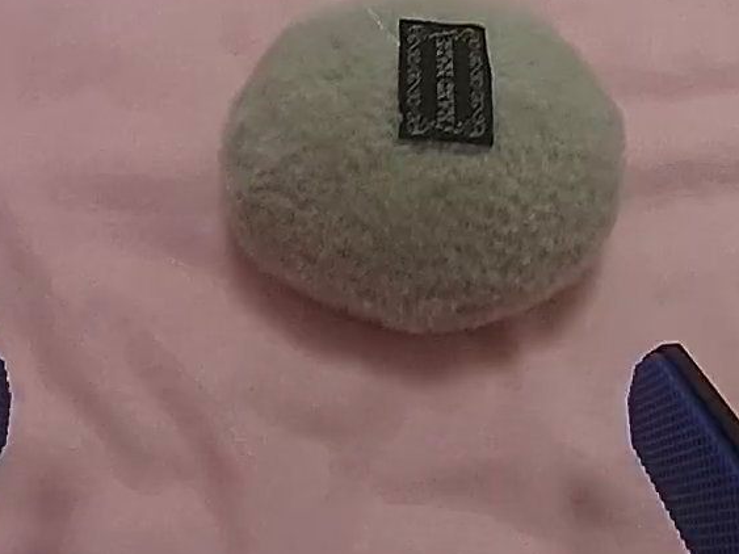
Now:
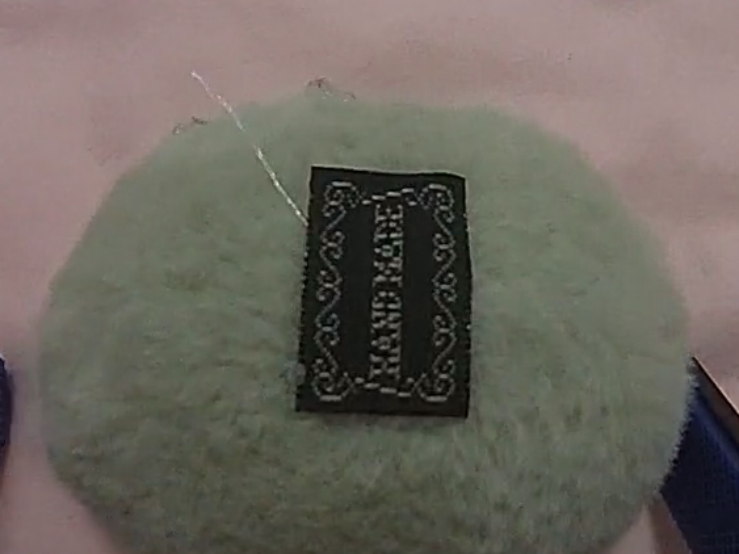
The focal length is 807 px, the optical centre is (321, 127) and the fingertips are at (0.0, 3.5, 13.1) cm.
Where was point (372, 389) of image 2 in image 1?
[439, 128]
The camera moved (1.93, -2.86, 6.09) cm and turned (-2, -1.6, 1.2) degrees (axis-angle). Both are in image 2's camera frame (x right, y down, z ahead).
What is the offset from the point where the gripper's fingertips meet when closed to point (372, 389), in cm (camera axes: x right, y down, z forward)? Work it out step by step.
Match in image 1: (439, 128)
Lens distortion: small
Corrected for the turn = (439, 128) rotated by (2, 1.6, -1.2) degrees = (462, 97)
Shift in y = 97 - 389 = -292 px
Pixels from centre = 97 - 127 = -30 px
Depth = (focal length × move down - pixels from centre × move ahead) / shift = (807 × (-2.86) - (-30) × 6.09) / (-292) = (-2308.02 - (-182.7)) / (-292) = -2125.32 / (-292) = 7.3 cm
Right of the camera = (x - centre x) × depth / focal length = (372 - 321) × 7.3 / 807 = 0.5 cm
Down from the camera = (y - centre y) × depth / focal length = (389 - 127) × 7.3 / 807 = 2.4 cm
From the fingertips = (right, down, depth) - fingertips = (0.5, 2.4, 7.3) - (0.0, 3.5, 13.1) = (0.5, -1.1, -5.8) cm
Between the fingers? no
